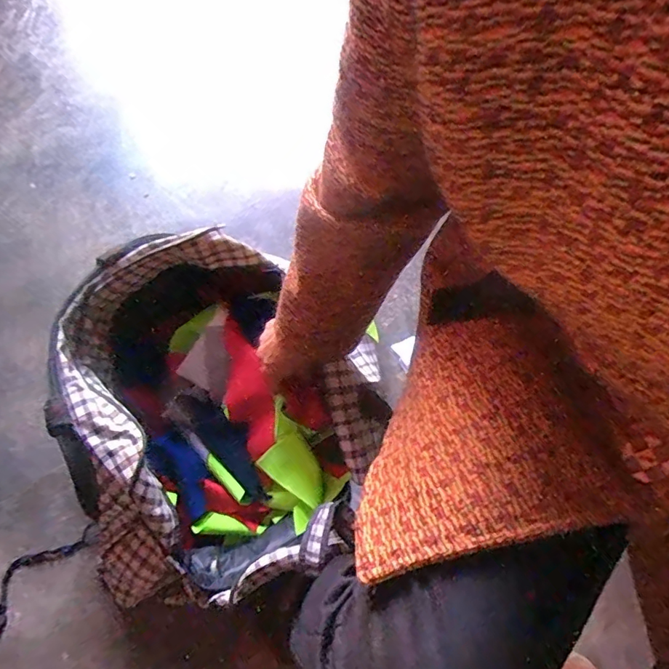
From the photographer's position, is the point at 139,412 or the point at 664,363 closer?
the point at 664,363

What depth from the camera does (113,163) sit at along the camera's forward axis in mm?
921

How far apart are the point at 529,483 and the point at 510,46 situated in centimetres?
21.8

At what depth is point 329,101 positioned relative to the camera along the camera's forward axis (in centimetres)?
184.4

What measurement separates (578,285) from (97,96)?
1086 mm

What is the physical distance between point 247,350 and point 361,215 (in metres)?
0.33

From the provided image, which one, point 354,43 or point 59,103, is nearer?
point 354,43

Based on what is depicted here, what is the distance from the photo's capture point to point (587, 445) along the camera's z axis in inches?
11.40

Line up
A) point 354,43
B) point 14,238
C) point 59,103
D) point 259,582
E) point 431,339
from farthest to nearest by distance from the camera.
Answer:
point 59,103
point 14,238
point 259,582
point 431,339
point 354,43

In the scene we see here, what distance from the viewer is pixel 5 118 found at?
942 millimetres

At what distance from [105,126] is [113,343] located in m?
0.55

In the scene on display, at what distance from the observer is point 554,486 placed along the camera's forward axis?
0.28m

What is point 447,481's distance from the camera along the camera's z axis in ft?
0.96

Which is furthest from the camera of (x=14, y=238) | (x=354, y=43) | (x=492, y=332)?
(x=14, y=238)

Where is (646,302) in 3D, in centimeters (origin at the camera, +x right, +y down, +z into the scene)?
(12.2, -1.2, 19.4)

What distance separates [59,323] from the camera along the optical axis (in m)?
0.58

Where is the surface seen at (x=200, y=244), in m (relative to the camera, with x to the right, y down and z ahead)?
(-0.162, -0.108, 0.597)

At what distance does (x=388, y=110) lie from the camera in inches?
10.81

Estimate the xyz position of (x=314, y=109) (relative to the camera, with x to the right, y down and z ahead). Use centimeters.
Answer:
(-7.2, -81.4, 179.3)

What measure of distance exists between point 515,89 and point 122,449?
0.50 metres

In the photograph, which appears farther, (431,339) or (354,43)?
(431,339)

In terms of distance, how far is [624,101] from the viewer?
164 millimetres

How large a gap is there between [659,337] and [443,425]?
0.471 ft
